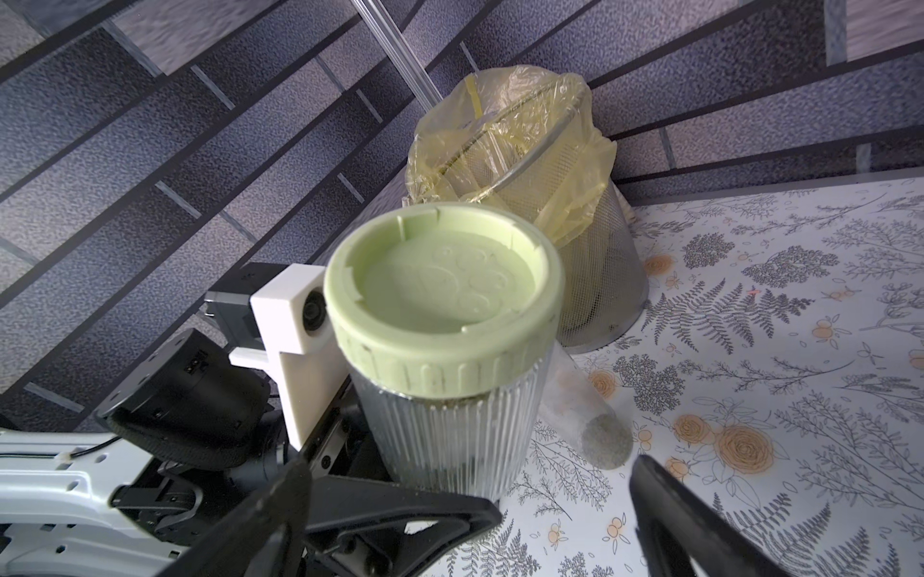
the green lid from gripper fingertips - 59 mm.
